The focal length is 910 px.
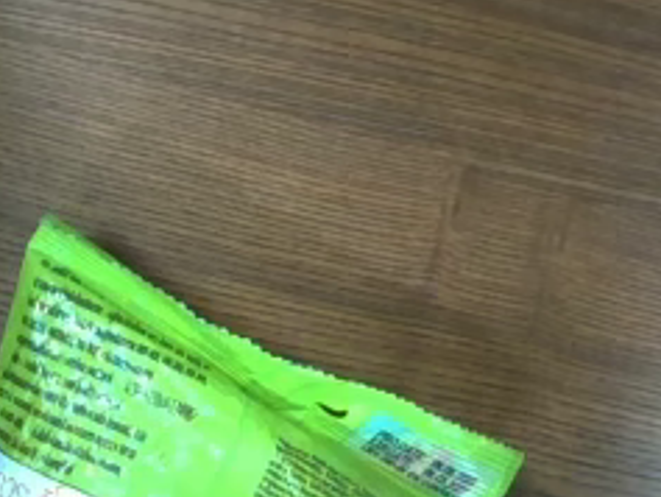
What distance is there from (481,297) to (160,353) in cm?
10.7

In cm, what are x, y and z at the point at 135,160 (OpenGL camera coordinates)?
(-5.7, 2.5, -25.8)

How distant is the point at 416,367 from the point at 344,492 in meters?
0.060

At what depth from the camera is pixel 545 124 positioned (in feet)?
0.944

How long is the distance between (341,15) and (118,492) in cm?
15.2

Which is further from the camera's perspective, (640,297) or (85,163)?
(640,297)

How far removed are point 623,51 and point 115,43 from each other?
15.9cm

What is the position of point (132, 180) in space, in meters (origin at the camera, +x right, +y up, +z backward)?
(-0.057, 0.020, -0.258)

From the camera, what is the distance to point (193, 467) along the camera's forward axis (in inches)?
8.63

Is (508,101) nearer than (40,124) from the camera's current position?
No

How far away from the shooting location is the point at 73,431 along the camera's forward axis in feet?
0.714

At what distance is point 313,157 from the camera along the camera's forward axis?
0.270m

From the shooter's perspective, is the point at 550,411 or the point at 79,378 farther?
the point at 550,411

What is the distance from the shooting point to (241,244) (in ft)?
0.867

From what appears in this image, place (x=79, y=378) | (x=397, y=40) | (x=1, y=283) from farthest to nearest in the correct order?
(x=397, y=40)
(x=1, y=283)
(x=79, y=378)

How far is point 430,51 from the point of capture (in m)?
0.280

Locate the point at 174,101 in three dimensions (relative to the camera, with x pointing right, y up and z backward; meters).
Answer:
(-0.046, 0.042, -0.261)

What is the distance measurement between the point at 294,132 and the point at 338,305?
0.174 feet

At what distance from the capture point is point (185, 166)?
261mm

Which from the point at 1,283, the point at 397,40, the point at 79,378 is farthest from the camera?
the point at 397,40

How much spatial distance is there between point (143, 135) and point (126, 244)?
0.032 metres

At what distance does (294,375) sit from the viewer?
22.9cm

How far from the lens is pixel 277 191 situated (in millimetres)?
267
